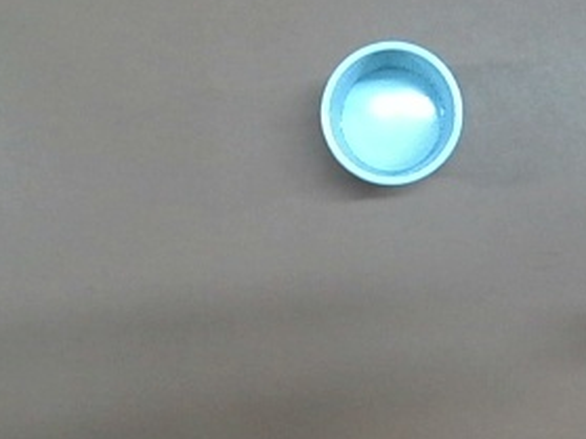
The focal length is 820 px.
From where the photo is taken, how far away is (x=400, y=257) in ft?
2.036

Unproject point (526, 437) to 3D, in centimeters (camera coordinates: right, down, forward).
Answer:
(18.3, 17.1, 61.3)

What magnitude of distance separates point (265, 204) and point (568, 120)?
0.236m

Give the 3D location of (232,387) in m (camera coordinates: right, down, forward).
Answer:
(-0.048, 0.134, 0.644)

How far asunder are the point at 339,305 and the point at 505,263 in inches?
5.18

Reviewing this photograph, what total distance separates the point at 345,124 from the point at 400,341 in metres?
0.170

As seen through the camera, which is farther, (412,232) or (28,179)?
(28,179)

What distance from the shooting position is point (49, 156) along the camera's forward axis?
655 millimetres

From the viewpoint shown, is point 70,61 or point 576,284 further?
point 70,61

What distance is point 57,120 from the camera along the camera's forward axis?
65.3 cm

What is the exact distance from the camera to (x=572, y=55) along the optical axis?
596 mm

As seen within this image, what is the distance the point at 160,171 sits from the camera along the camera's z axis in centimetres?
64.3

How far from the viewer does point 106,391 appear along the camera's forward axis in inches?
25.93

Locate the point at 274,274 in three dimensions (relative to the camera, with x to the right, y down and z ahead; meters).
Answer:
(-0.014, 0.043, 0.635)

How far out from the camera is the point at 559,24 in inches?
23.46

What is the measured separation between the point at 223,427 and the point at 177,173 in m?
0.204

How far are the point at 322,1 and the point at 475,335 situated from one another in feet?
0.908

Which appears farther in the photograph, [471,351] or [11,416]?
[11,416]

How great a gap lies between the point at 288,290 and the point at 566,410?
236 millimetres

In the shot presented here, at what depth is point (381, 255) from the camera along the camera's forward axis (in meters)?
0.622

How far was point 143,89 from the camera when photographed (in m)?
0.642
